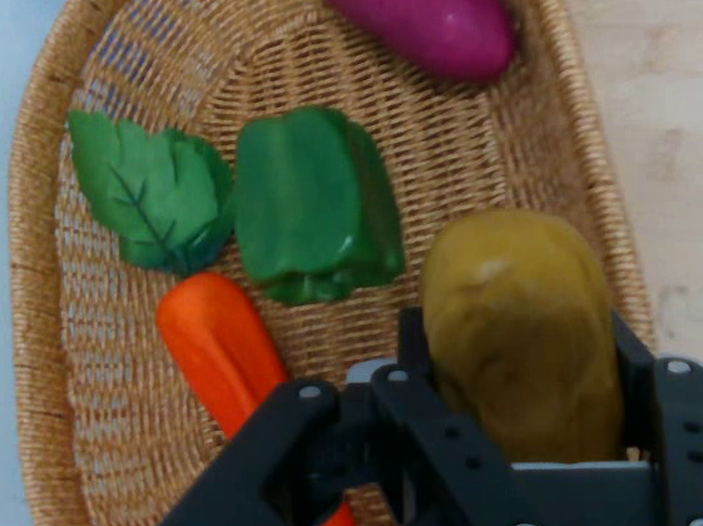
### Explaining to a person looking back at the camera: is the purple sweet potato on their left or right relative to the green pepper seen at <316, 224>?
Left.

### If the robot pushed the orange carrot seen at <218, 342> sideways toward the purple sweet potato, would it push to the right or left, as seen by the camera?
Right.

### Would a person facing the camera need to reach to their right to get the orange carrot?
Yes.

